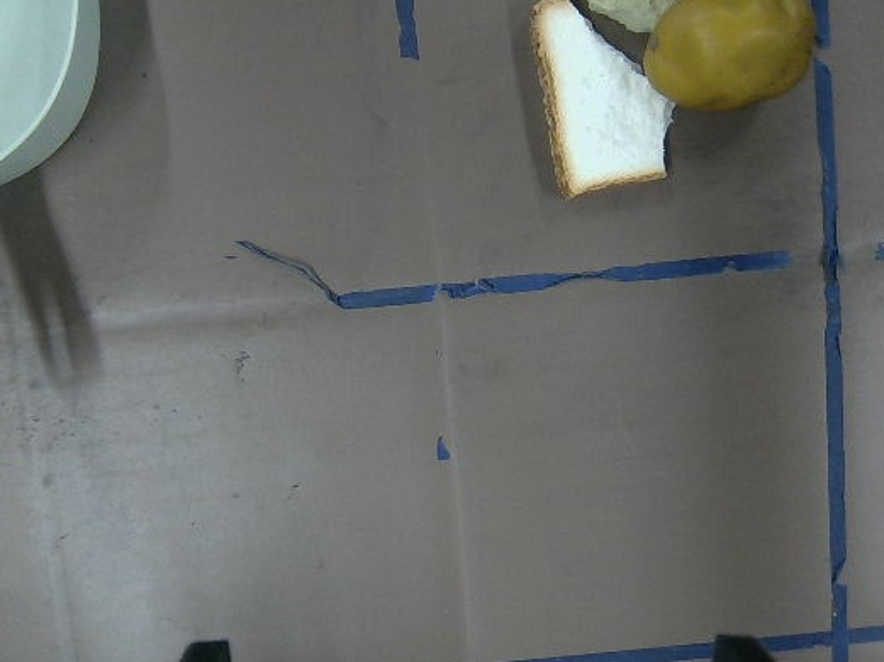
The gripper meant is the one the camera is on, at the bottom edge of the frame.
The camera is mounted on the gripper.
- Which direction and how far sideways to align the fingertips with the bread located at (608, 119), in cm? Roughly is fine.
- right by 10cm
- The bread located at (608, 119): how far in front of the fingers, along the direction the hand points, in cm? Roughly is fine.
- around 30cm
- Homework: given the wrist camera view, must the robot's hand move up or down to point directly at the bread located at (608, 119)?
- up
